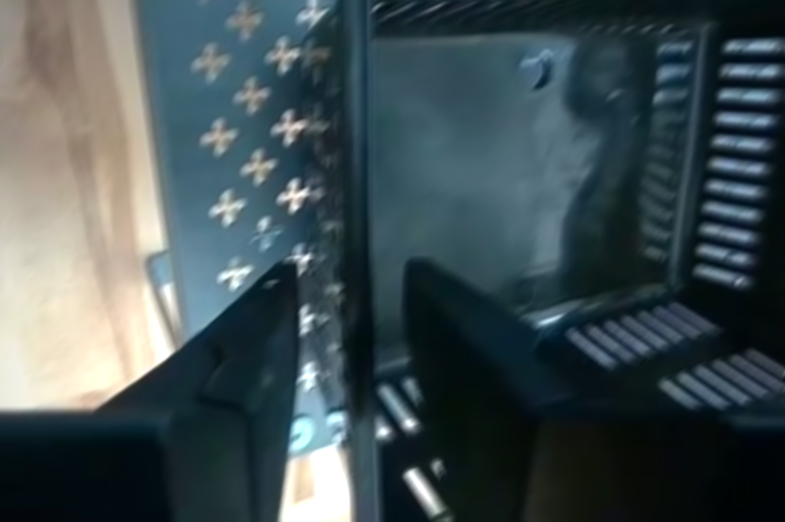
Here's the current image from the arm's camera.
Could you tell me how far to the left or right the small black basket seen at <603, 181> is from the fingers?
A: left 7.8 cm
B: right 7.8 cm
B
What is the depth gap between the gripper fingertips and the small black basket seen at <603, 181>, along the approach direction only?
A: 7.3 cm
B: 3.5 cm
A
